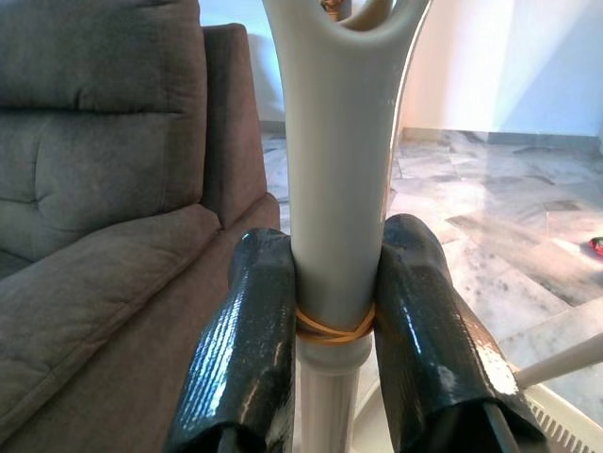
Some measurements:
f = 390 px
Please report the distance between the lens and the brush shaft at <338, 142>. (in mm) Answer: The brush shaft at <338, 142> sits about 67 mm away.
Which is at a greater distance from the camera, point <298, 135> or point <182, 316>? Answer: Probably point <182, 316>.
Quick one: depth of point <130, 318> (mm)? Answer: Somewhere near 579 mm.
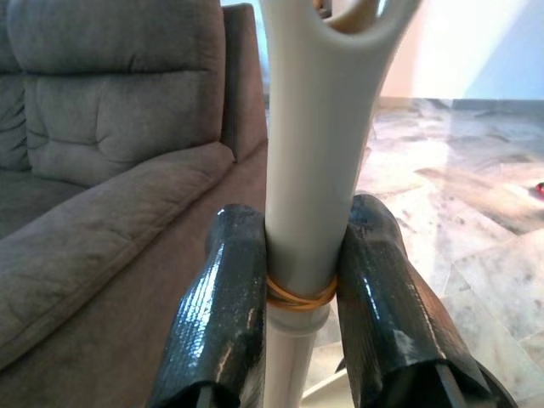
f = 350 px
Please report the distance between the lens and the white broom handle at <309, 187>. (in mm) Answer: The white broom handle at <309, 187> sits about 72 mm away.
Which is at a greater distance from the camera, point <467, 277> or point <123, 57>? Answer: Probably point <467, 277>.
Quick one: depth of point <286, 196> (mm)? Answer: Somewhere near 76 mm.
